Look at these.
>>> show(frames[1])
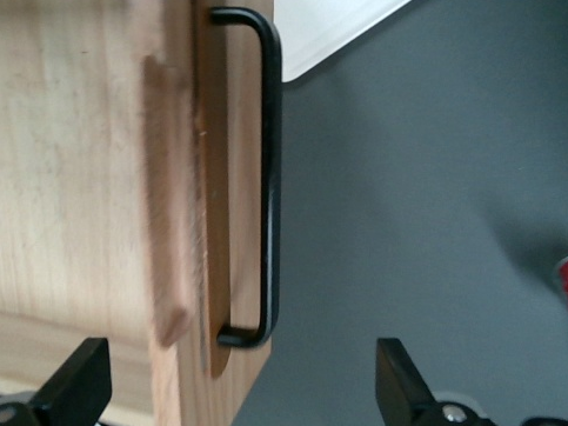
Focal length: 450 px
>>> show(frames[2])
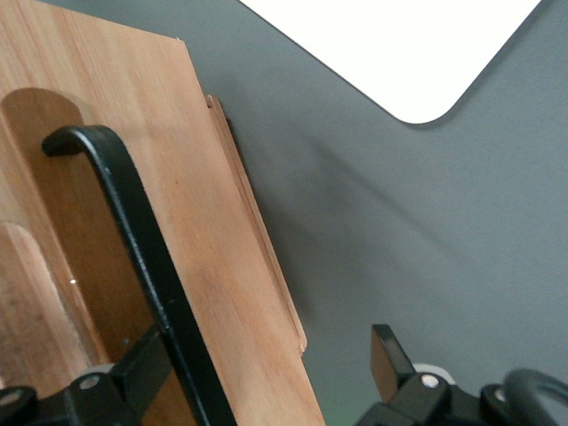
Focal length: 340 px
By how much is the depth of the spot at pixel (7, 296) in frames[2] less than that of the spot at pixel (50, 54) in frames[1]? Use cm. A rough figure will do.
17 centimeters.

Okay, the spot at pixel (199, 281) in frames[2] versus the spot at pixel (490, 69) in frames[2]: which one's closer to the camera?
The spot at pixel (199, 281) in frames[2].

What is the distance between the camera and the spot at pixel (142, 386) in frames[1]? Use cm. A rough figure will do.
Approximately 28 centimeters.

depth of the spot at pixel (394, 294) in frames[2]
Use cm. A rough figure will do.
Approximately 37 centimeters.

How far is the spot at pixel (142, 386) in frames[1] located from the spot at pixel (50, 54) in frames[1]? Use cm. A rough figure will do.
Approximately 22 centimeters.

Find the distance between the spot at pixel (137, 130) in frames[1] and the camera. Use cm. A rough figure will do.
Approximately 18 centimeters.

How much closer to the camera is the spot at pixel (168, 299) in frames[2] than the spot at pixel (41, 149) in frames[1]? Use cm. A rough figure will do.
19 centimeters.

